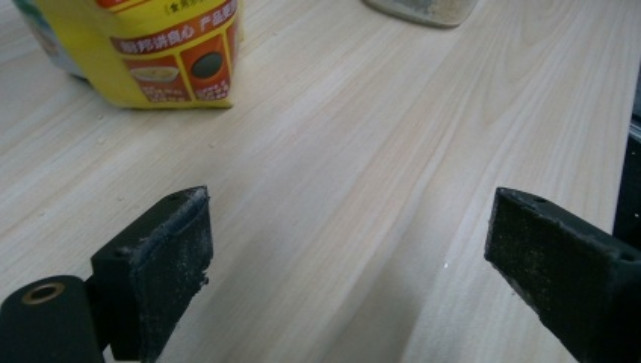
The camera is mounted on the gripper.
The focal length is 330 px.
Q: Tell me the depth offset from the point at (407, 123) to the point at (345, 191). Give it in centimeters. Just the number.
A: -2.3
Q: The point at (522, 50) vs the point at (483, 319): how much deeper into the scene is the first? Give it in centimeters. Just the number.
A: 8.5
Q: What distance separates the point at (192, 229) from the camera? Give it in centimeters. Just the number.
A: 7.9
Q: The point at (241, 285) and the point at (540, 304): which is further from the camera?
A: point at (241, 285)
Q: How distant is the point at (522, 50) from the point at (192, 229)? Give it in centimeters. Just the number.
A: 21.7
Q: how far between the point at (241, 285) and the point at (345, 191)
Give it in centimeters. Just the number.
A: 5.4
